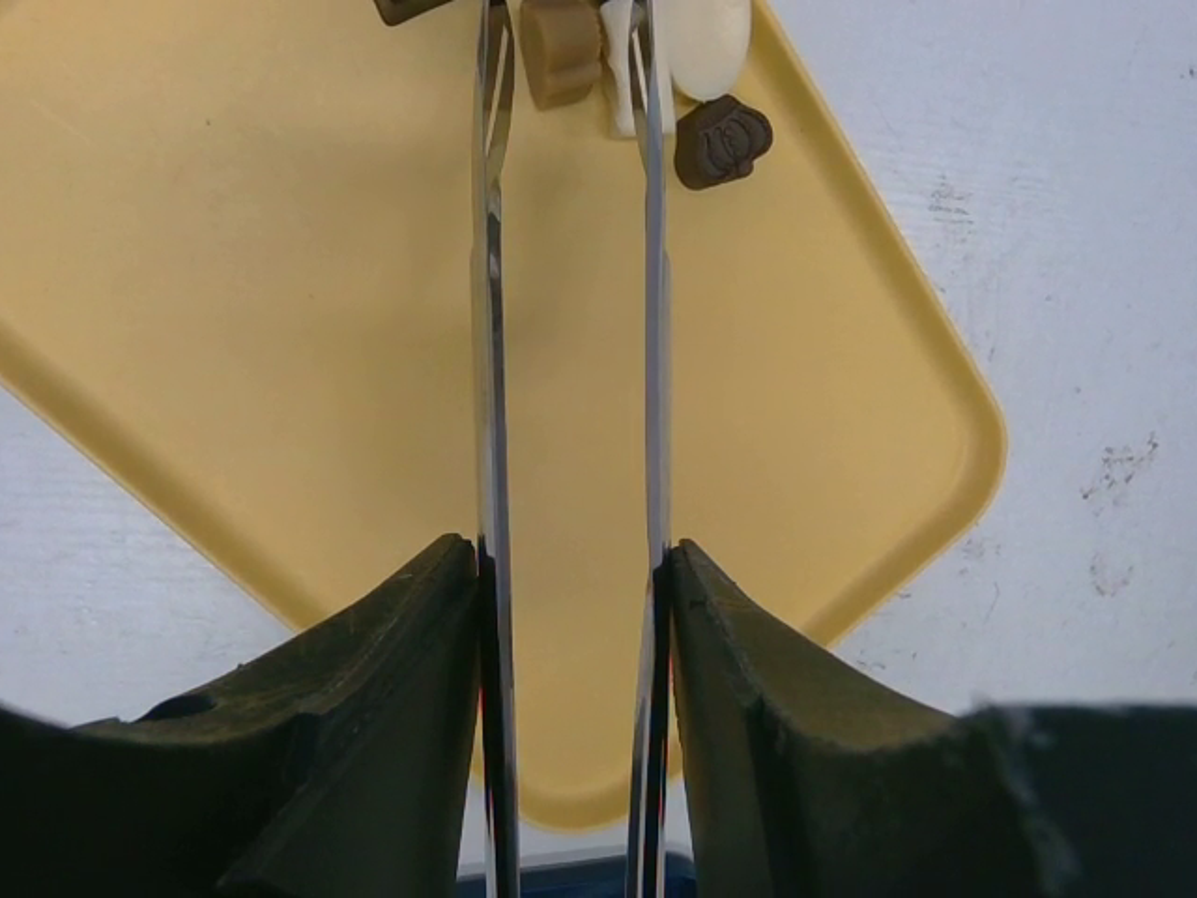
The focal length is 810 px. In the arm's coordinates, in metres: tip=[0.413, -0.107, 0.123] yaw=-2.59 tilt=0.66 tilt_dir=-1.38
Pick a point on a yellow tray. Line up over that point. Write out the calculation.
Yellow tray: pixel (143, 182)
Spot straight below the gripper: (493, 422)
Gap right in the image ~ -0.090 m
Gap up in the image ~ 0.069 m
Image right, in the arm's axes = (cos(yaw), sin(yaw)) = (cos(-2.59), sin(-2.59)) = (-0.852, -0.524)
Image up, in the arm's axes = (-sin(yaw), cos(yaw)) = (0.524, -0.852)
Move = gap right * image right + gap up * image up = -0.090 * (-0.852, -0.524) + 0.069 * (0.524, -0.852) = (0.113, -0.012) m
Target = tip + move = (0.413, -0.107) + (0.113, -0.012) = (0.526, -0.119) m
Distance to move = sqrt(0.113**2 + (-0.012)**2) = 0.114 m
Lined up already (within 0.02 m)? 0.114 >= 0.02, so no
